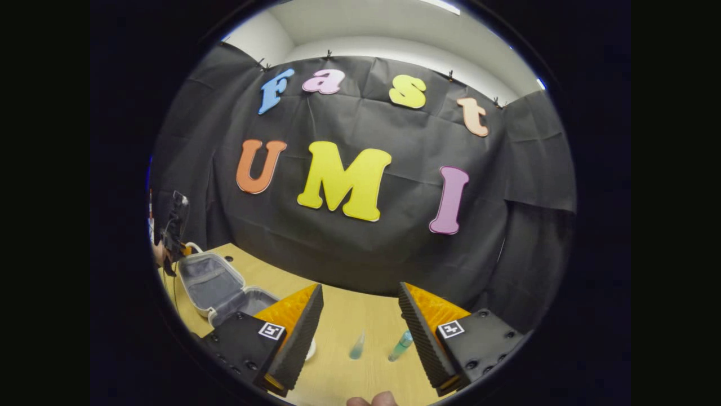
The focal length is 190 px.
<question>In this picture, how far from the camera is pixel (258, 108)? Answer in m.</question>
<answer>0.671 m</answer>
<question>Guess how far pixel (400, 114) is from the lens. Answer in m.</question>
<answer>0.646 m</answer>
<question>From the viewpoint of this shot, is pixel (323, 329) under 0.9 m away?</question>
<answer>Yep</answer>
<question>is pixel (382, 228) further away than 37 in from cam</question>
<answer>Nope</answer>
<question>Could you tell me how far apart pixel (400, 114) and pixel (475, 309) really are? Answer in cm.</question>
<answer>117.7 cm</answer>
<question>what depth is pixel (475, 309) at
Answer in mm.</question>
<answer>759 mm</answer>
